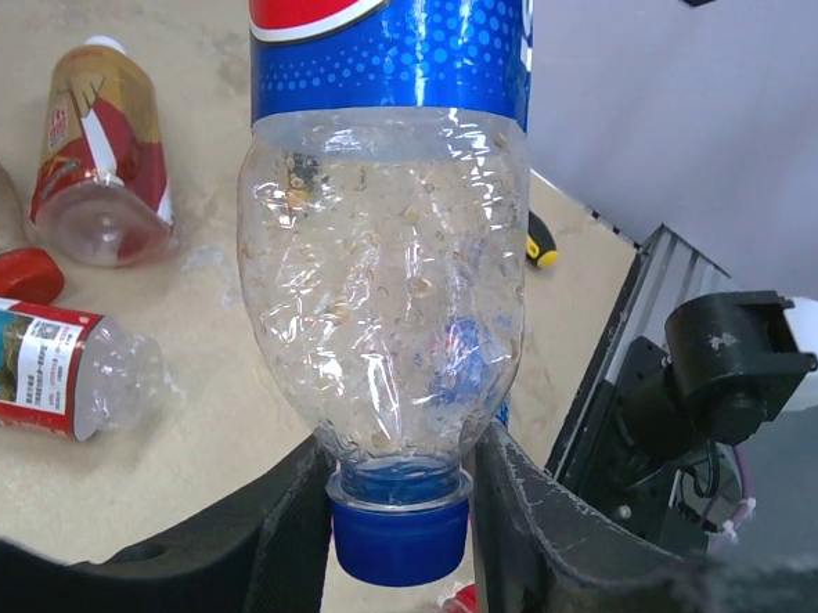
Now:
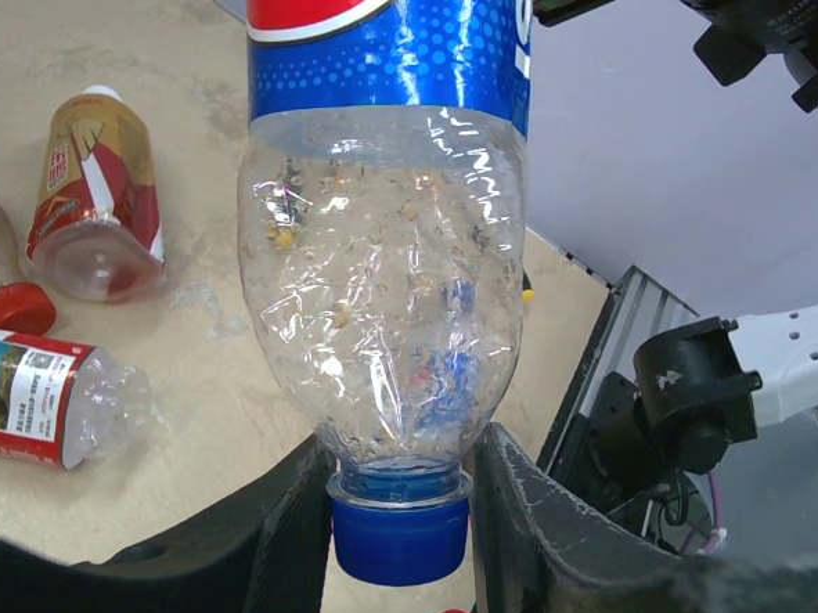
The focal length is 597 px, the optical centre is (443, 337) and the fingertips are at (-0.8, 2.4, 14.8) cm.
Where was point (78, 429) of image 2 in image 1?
[89, 401]
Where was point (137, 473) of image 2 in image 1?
[152, 444]
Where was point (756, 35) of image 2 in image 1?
out of view
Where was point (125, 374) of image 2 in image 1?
[135, 343]
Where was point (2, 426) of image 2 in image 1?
[11, 399]
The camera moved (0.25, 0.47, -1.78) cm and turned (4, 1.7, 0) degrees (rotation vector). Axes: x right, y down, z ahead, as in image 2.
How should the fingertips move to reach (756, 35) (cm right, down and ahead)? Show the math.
Same point in image 1: out of view, so can't triangulate
Estimated depth ≈ 22.4 cm
Right of the camera ≈ 11.9 cm
Down from the camera ≈ -11.5 cm
Offset = (right, down, depth) - fingertips = (11.9, -11.5, 22.4) - (-0.8, 2.4, 14.8) = (12.7, -13.9, 7.6) cm
Between the fingers? no
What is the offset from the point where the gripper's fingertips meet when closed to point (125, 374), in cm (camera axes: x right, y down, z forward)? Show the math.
Same point in image 1: (135, 343)
Lens distortion: small
Without the rotation = (135, 343) rotated by (-4, -1.7, 0) degrees = (111, 385)
Shift in x = 111 - 125 = -14 px
Pixels from centre = 111 - 443 = -332 px
Depth = (focal length × move right - pixels from centre × move ahead) / shift = (597 × 0.25 - (-332) × (-1.78)) / (-14) = (149.25 - 590.96) / (-14) = -441.71 / (-14) = 31.6 cm
Right of the camera ≈ -17.0 cm
Down from the camera ≈ 2.0 cm
Offset = (right, down, depth) - fingertips = (-17.0, 2.0, 31.6) - (-0.8, 2.4, 14.8) = (-16.2, -0.4, 16.8) cm
Between the fingers? no
